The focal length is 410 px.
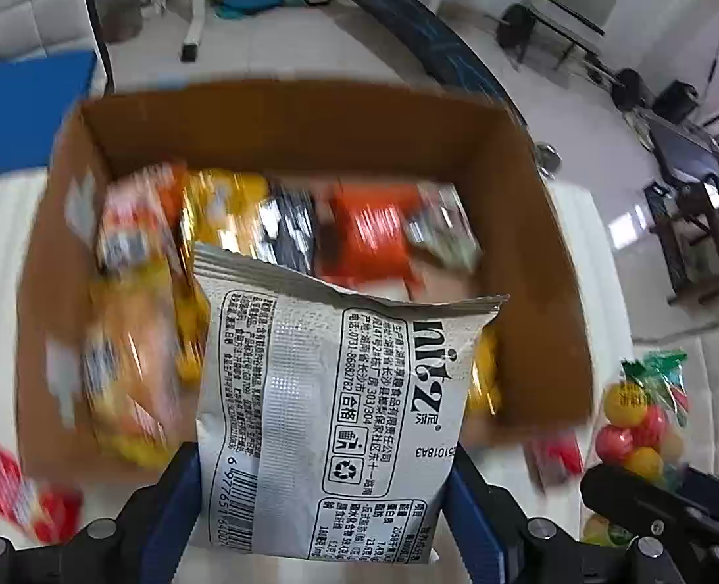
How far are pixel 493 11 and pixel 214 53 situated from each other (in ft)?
4.614

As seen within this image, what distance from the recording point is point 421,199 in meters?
0.314

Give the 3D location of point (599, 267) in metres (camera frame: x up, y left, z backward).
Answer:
(0.035, -0.271, -0.399)

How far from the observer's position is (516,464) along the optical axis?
301 mm

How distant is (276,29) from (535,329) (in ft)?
5.606

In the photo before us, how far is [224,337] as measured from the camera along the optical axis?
0.322 ft

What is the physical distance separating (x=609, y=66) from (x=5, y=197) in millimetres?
2765

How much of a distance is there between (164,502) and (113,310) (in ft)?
0.602

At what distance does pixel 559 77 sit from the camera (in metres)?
1.763

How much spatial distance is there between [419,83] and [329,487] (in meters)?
1.640

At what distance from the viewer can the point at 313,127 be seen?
28.6cm

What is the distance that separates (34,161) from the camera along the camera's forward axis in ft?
1.735

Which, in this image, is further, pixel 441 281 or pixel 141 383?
pixel 441 281

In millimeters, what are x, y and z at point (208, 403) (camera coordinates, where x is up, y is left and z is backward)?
(-29, 39, -97)

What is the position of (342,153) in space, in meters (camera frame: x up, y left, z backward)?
(0.113, 0.012, -0.317)

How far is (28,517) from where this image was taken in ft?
0.638

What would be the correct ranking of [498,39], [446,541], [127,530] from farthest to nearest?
1. [498,39]
2. [446,541]
3. [127,530]

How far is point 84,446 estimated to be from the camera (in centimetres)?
19.4

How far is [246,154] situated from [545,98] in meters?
1.860

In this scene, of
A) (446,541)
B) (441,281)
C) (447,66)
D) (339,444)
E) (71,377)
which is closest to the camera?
(339,444)

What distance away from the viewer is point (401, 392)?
0.326 ft

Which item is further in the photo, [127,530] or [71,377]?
[71,377]
